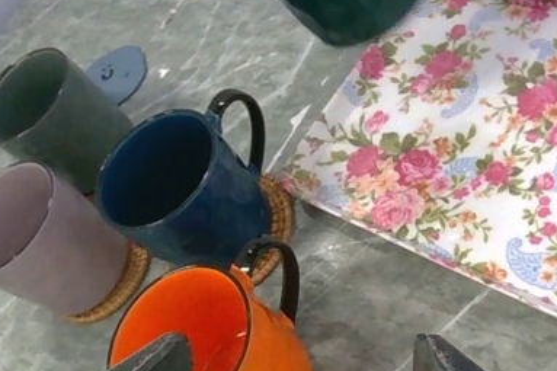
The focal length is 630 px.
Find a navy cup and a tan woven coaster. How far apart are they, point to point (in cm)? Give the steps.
Navy cup: at (199, 213), depth ≈ 37.8 cm
Tan woven coaster: at (98, 314), depth ≈ 47.5 cm
Difference in the image plane ≈ 11.8 cm
Depth difference = 47.5 - 37.8 = 9.7 cm
Straight-line distance = √(difference in the image plane² + depth difference²) = √(11.8² + 9.7²) = 15.3 cm
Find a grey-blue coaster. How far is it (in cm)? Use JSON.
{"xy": [119, 70], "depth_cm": 61.9}
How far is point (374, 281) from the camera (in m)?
0.398
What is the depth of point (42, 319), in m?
0.508
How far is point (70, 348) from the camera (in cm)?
48.0
